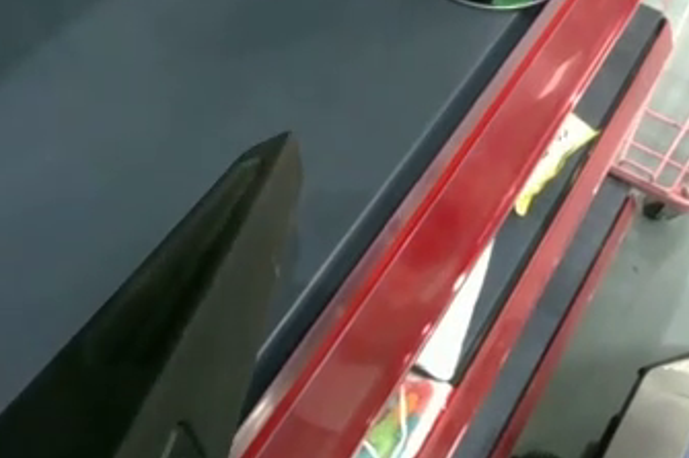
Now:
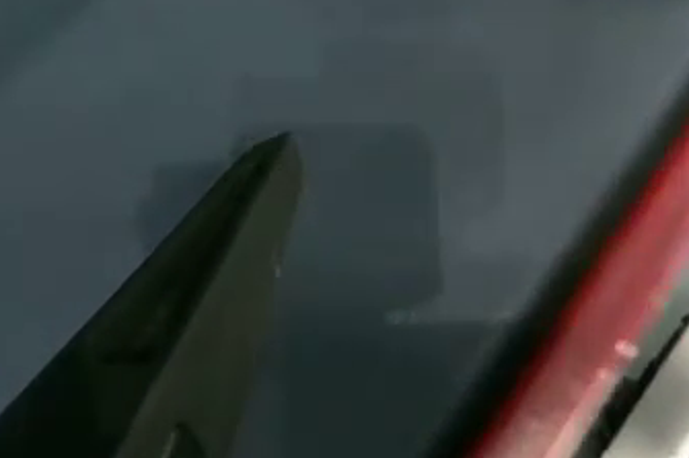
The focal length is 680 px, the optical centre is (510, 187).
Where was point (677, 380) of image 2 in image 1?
[638, 432]
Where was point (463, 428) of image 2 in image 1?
[310, 322]
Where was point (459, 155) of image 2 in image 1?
[306, 133]
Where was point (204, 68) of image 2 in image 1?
[113, 93]
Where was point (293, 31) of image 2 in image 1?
[181, 62]
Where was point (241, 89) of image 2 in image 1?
[141, 104]
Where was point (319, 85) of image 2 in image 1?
[201, 96]
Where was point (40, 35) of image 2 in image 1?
out of view
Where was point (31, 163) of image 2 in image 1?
out of view
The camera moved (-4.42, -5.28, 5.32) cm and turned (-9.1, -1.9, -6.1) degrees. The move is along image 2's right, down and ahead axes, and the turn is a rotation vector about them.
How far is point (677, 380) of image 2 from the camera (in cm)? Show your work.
Match in image 1: (638, 432)
Lens distortion: small
With the camera's turn undone = (638, 432) rotated by (9.1, 1.9, 6.1) degrees = (635, 330)
Parallax in y = 330 − 380 = -50 px
Pixels from centre = 330 − 187 = 143 px
Depth = (focal length × move down − pixels from centre × move ahead) ÷ parallax = (680 × (-5.28) − 143 × 5.32) ÷ (-50) = (-3590.4 − 760.76) ÷ (-50) = -4351.16 ÷ (-50) = 87.0 cm
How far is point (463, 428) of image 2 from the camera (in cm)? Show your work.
Match in image 1: (310, 322)
Lens distortion: small
With the camera's turn undone = (310, 322) rotated by (9.1, 1.9, 6.1) degrees = (330, 192)
Parallax in y = 192 − 428 = -236 px
Pixels from centre = 192 − 187 = 5 px
Depth = (focal length × move down − pixels from centre × move ahead) ÷ parallax = (680 × (-5.28) − 5 × 5.32) ÷ (-236) = (-3590.4 − 26.6) ÷ (-236) = -3617 ÷ (-236) = 15.3 cm
